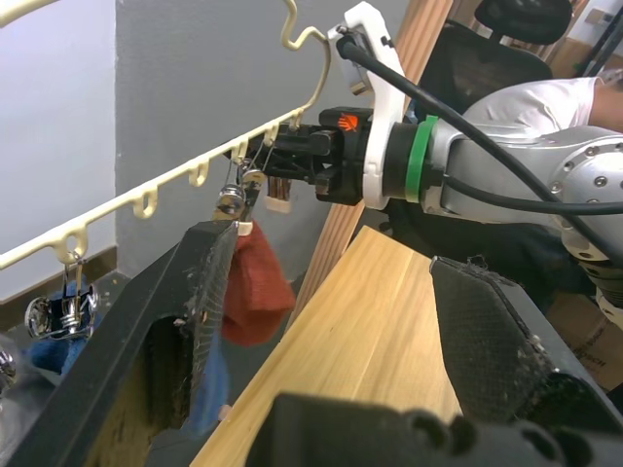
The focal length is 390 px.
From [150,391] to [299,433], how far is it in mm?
34

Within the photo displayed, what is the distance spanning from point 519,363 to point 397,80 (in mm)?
150

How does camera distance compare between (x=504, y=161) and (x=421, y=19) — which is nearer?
(x=504, y=161)

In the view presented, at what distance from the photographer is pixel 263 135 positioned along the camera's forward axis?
8.74 inches

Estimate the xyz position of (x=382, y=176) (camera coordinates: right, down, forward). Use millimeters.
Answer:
(39, -32, 218)

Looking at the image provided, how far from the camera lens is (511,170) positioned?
18.8cm

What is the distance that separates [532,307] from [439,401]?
14.61 inches

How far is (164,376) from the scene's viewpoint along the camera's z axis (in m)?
0.07

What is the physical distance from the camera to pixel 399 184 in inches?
8.56

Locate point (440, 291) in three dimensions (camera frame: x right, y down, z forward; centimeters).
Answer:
(3.4, 1.5, 10.1)

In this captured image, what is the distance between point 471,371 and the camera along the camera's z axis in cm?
8.0

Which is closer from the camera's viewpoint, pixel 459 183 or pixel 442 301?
pixel 442 301

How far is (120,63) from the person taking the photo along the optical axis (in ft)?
2.99

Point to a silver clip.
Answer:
(238, 199)

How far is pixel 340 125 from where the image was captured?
0.22 meters

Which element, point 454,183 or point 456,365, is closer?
point 456,365

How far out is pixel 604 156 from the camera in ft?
0.60

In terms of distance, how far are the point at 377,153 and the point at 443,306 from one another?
13.0 centimetres
